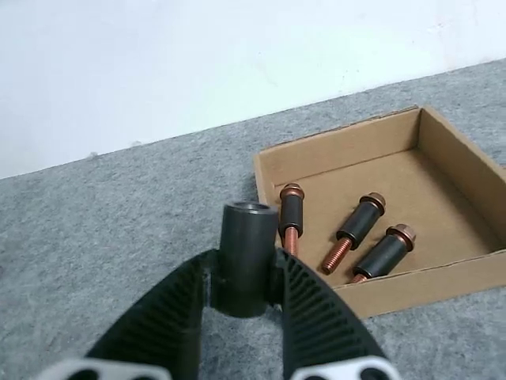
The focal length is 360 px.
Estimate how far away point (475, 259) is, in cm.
18.7
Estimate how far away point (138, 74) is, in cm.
41.7
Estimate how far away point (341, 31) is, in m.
0.396
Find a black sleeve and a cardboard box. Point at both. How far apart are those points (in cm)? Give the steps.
Black sleeve: at (247, 237), depth ≈ 12.2 cm
Cardboard box: at (340, 154), depth ≈ 31.6 cm
Offset in the image plane ≈ 8.9 cm
Depth offset = 31.6 − 12.2 = 19.4 cm
Total distance = √(offset in the image plane² + depth offset²) = √(8.9² + 19.4²) = 21.3 cm
